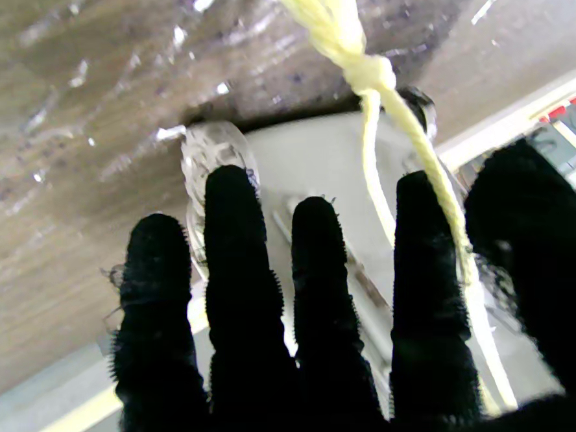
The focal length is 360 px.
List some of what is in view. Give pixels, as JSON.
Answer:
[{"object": "knot", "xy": [372, 71]}]

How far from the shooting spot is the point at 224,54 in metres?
0.17

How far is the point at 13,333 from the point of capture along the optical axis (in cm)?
32.1

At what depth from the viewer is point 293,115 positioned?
25.0 cm

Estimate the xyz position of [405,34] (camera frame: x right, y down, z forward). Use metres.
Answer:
(0.074, -0.114, 0.221)

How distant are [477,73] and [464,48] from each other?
88 millimetres

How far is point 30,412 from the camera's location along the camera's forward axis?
45.8 centimetres

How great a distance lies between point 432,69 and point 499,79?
7.34 inches

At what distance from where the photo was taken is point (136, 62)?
148 millimetres

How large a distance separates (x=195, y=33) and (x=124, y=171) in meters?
0.09

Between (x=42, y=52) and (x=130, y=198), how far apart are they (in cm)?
12.0

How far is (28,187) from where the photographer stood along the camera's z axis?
180 millimetres

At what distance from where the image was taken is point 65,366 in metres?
0.48

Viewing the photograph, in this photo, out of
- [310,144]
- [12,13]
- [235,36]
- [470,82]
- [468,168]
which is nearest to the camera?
[12,13]

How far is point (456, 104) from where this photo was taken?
0.41m

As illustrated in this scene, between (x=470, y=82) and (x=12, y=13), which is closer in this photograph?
(x=12, y=13)

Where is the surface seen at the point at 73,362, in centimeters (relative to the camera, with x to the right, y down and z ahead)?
(-28.4, 19.5, 47.8)

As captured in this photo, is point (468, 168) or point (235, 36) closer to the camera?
point (235, 36)
